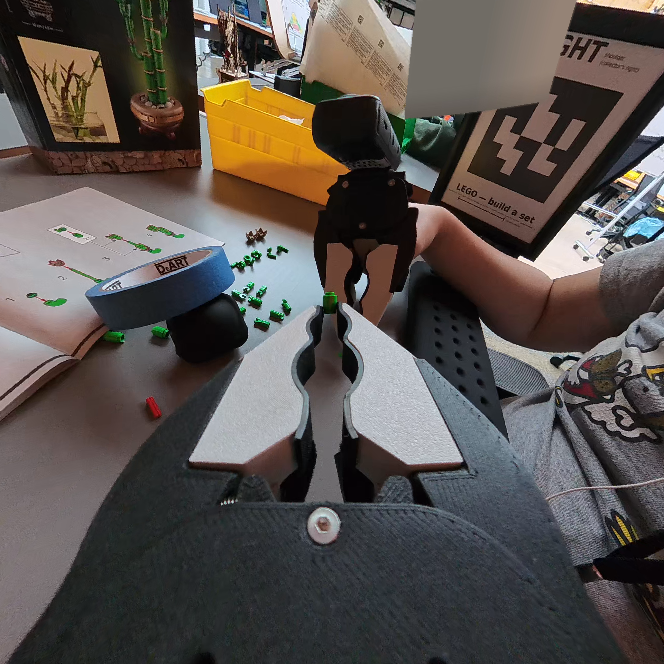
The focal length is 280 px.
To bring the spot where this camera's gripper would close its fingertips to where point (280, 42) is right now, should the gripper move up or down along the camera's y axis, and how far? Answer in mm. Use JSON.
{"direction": "up", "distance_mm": 989}

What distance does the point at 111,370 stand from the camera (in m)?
0.20

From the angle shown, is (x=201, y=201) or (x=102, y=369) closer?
(x=102, y=369)

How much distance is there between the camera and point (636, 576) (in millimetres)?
159

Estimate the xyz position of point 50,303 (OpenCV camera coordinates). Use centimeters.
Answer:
(-21.2, -2.1, 21.0)

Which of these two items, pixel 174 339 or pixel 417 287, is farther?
pixel 417 287

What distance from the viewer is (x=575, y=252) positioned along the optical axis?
346.1 cm

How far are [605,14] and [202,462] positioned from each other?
65.9 cm

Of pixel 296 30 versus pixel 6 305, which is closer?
pixel 6 305

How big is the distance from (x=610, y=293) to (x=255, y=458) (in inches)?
15.78

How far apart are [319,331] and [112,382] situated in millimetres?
161

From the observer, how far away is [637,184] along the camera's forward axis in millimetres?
3375

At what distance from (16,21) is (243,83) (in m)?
0.34

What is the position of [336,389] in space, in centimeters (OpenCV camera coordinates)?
(0.4, 4.9, 23.9)

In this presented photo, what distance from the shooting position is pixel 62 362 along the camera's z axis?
182 millimetres

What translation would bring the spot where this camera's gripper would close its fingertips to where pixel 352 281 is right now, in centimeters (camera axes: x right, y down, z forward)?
(2.1, -3.6, 12.3)

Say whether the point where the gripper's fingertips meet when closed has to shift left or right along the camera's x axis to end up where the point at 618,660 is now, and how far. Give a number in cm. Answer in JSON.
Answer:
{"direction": "right", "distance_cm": 4.1}

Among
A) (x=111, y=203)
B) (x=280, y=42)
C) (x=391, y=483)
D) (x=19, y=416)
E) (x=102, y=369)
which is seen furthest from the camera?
(x=280, y=42)

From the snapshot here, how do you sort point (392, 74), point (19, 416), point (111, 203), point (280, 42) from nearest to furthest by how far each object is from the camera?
point (19, 416), point (111, 203), point (392, 74), point (280, 42)

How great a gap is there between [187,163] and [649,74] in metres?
0.64

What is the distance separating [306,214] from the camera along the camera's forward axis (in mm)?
448

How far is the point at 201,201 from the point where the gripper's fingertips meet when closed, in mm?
334

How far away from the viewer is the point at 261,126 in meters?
0.41

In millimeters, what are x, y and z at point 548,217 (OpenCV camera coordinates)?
(384, -203, 494)

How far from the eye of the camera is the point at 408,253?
23.3 centimetres

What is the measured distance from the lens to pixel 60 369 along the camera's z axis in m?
0.18

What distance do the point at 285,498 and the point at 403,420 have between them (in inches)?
5.34
